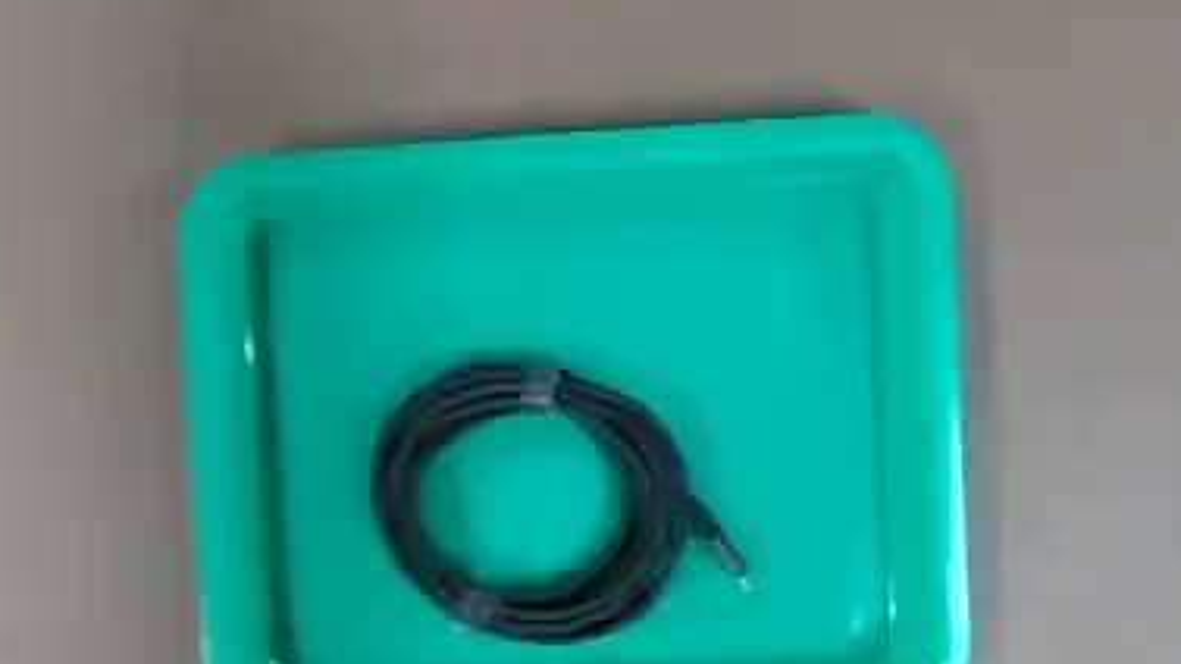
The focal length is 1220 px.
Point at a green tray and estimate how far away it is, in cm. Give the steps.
Position in the image: (750, 277)
Edges: (190, 452), (960, 419)
Size in pixels = √((960 - 190)² + (452 - 419)²) = 771 px
Actual size ≈ 33.9 cm
Distance from the camera = focal length × actual size / size in pixels = 1220 × 33.9 / 771 = 53.6 cm
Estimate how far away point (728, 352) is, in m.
0.550
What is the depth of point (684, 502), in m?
0.534
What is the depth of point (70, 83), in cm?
56.7
